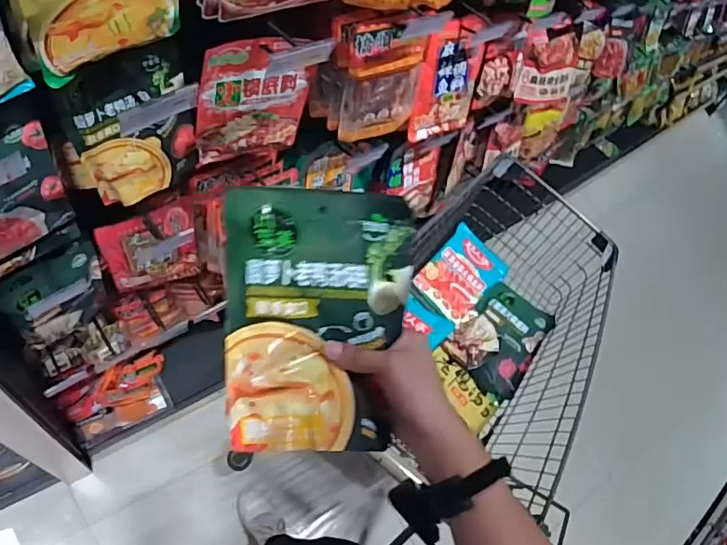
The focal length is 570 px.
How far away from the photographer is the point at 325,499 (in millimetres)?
1582

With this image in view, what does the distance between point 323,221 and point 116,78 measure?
1.153 ft

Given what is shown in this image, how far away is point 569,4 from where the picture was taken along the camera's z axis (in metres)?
1.13

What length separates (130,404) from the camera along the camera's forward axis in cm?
134.1

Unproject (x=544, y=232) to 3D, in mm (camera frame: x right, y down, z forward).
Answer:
(463, -108, 1393)

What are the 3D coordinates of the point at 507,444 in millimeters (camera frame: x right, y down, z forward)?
(319, 342, 1144)

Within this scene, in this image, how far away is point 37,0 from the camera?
0.47 m

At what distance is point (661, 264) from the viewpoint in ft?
7.36

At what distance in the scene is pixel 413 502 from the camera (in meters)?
0.53

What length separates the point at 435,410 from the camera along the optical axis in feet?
1.71

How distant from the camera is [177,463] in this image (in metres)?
1.43

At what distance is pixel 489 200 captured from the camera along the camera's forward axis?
4.704 feet

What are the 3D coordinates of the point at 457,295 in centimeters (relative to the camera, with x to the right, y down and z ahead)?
(22.5, 5.1, 135.5)
